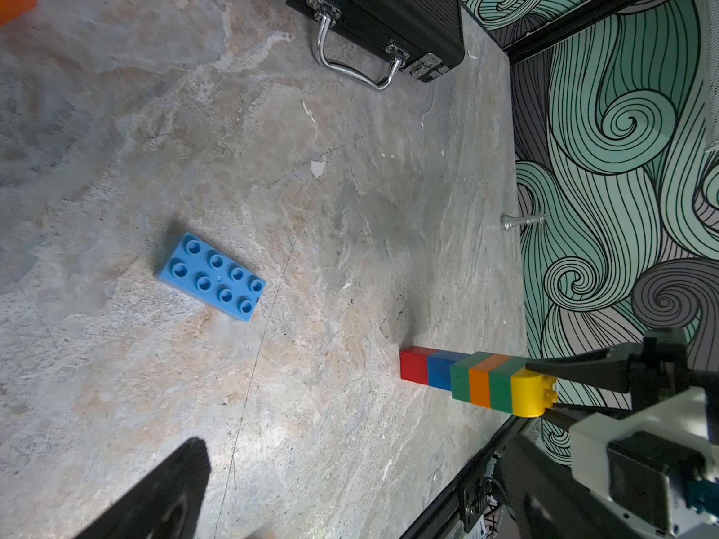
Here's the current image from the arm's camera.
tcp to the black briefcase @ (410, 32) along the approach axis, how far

~33.3 cm

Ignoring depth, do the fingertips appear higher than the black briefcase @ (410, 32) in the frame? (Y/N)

N

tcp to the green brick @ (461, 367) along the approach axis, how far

~16.4 cm

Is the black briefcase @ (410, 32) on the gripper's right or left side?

right

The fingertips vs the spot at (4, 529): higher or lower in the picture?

higher

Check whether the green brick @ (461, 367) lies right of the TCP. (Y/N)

Y

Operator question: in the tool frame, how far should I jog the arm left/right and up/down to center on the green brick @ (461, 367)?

10.3 cm right, 12.1 cm down

